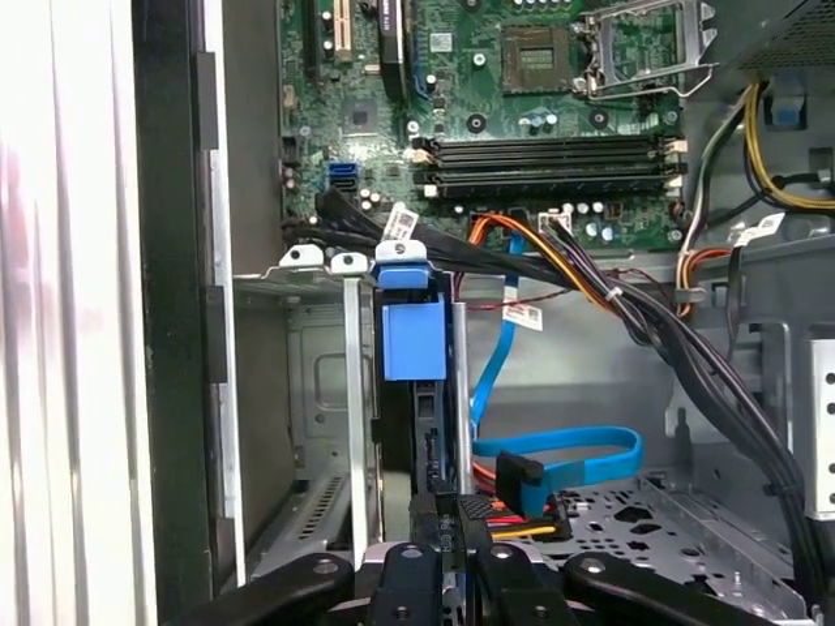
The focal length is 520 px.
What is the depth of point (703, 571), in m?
0.22
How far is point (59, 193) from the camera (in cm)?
34.3
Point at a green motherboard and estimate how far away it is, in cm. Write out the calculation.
Pixel: (488, 71)
Endpoints: (282, 125), (680, 125)
Apparent size = 680 - 282 = 398 px
Physical size ~ 24.5 cm
Depth = focal length * physical size / apparent size = 520 * 24.5 / 398 = 32.0 cm
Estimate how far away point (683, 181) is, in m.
0.32
